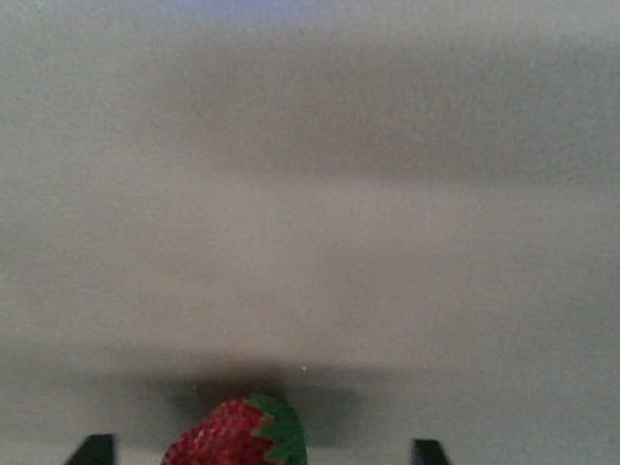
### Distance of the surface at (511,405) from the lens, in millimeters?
171 mm

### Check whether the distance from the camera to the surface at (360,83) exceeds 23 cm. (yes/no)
No

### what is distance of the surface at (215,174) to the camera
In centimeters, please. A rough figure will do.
14 cm

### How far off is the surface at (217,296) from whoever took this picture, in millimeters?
157 mm

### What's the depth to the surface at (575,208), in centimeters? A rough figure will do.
15 cm

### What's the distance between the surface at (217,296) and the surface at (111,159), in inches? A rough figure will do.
2 in

